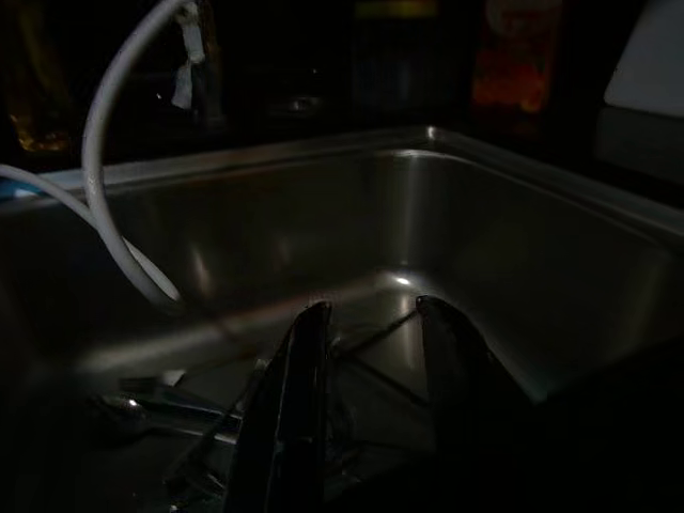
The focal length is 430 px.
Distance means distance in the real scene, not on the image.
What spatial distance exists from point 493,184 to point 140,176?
1.180 ft

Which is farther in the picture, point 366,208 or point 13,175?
point 366,208

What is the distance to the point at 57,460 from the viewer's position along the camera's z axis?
0.382 meters

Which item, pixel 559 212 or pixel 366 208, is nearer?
pixel 559 212

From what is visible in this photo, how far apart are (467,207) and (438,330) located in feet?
1.325

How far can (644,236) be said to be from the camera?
0.327 m

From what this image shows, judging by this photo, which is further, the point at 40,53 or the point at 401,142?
the point at 401,142

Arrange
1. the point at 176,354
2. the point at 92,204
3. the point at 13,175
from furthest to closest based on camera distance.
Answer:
the point at 176,354 → the point at 13,175 → the point at 92,204

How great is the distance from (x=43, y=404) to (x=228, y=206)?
0.883ft

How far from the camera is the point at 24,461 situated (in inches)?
14.80

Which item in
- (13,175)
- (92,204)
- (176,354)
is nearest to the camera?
(92,204)

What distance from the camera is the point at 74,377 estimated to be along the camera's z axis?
0.447 m

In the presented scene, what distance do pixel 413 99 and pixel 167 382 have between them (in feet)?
1.487

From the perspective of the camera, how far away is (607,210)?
1.165ft

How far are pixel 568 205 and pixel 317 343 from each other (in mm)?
353

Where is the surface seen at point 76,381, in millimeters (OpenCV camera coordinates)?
(-279, 142, 445)

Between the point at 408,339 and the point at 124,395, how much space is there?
1.042 ft

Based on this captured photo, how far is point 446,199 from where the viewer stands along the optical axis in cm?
50.1

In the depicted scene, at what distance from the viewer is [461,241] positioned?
1.630 feet

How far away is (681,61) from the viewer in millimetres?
512

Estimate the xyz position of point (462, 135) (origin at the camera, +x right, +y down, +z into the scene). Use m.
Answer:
(0.143, -0.133, 0.513)

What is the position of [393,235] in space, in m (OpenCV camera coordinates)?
(0.065, -0.013, 0.545)

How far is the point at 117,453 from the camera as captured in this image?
0.391m
